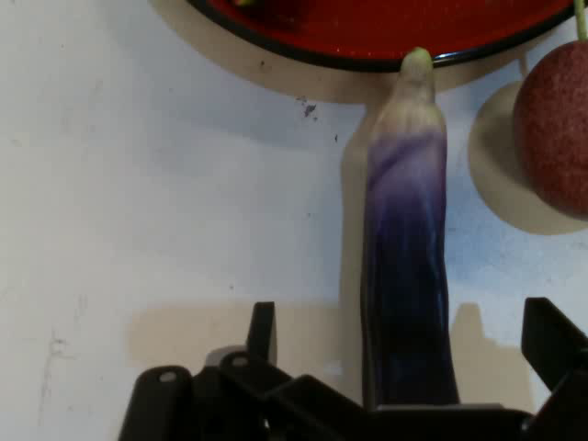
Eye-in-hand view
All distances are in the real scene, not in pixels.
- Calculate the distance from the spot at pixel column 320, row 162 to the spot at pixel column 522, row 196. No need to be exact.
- 89mm or so.
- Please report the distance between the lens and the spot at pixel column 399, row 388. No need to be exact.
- It's roughly 199mm from the lens.
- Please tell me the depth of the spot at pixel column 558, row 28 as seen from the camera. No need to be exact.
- Looks like 254mm.
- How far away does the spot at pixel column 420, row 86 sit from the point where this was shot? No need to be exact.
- Approximately 211mm.
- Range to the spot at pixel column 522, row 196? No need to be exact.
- It's roughly 244mm from the lens.
